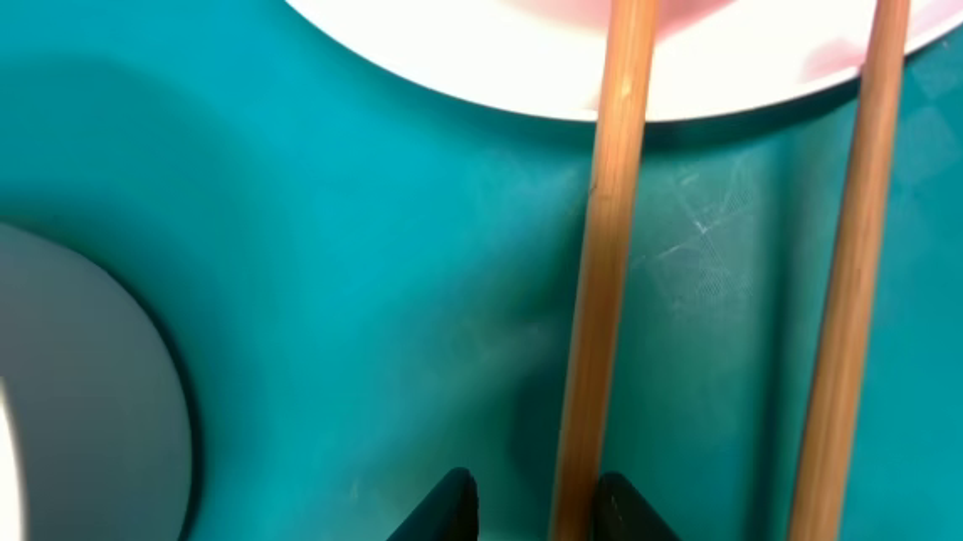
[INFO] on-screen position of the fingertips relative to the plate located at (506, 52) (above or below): below
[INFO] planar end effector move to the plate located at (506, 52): 0.005 meters left / 0.071 meters up
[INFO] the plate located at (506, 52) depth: 0.108 meters
